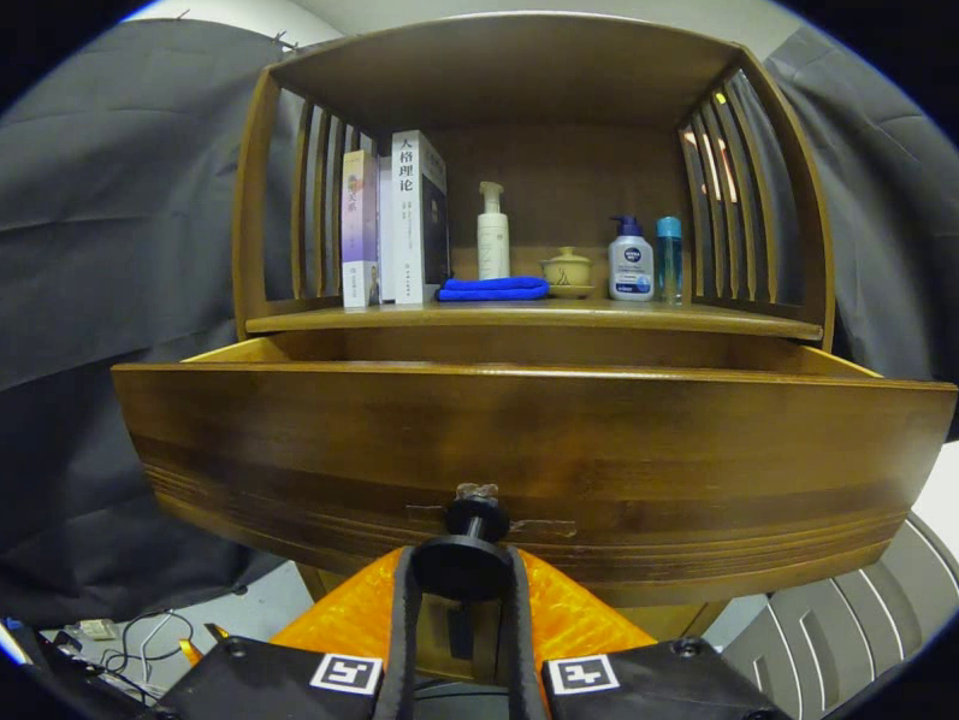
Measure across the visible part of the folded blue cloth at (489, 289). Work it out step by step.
Physical span ≈ 13.8 cm
Endpoints: (438, 291), (549, 287)
Span in pixels = √((549 - 438)² + (291 - 287)²) = 111 px
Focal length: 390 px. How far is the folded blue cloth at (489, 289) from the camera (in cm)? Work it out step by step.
Depth = focal length · physical span / span in pixels = 390 · 13.8 / 111 = 48.5 cm
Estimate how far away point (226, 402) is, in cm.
16.7
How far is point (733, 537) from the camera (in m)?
0.147
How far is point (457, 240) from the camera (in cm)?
60.6
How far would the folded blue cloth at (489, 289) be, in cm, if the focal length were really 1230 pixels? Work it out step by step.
Depth = focal length · physical span / span in pixels = 1230 · 13.8 / 111 = 152.9 cm
